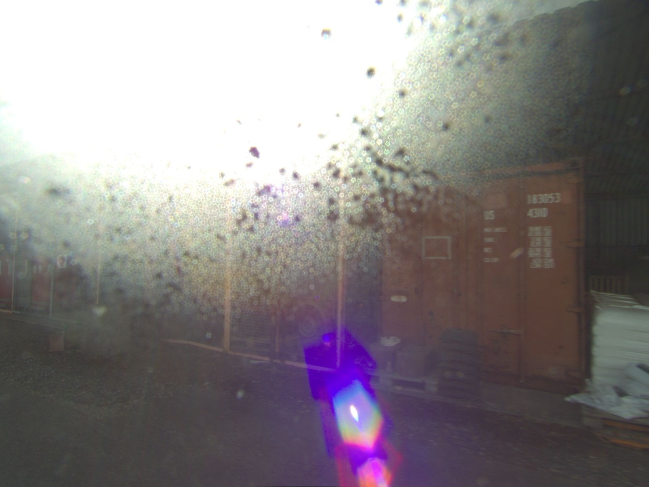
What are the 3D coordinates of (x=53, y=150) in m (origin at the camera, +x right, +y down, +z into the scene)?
(-6.35, -2.09, 8.97)

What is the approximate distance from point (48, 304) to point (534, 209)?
451 inches

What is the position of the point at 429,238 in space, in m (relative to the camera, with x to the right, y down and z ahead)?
(1.40, -0.06, 5.46)

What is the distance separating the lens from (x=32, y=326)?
8.37 meters

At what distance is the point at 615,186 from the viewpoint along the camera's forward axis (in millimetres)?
14979

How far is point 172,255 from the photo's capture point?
725cm

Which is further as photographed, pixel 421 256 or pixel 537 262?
pixel 421 256

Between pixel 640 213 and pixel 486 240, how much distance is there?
14.0 meters

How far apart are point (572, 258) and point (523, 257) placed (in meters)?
0.48

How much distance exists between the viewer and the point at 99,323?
597cm

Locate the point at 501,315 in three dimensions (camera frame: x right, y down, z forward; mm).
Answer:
(2160, 854, 5006)

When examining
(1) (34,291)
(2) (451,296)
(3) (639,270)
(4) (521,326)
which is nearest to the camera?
(4) (521,326)

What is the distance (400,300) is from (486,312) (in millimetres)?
1107

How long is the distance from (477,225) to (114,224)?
36.5 ft

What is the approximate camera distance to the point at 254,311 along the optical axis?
20.2 ft

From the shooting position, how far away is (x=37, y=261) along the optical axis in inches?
412

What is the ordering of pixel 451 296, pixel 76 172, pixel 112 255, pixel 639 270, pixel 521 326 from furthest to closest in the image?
1. pixel 76 172
2. pixel 639 270
3. pixel 112 255
4. pixel 451 296
5. pixel 521 326

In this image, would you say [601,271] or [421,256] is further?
[601,271]

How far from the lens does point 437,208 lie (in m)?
5.45

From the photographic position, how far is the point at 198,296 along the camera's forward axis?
7019 mm

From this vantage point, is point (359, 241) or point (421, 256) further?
point (359, 241)

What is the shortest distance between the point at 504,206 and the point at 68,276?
11115 mm

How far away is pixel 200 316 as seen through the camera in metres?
6.99
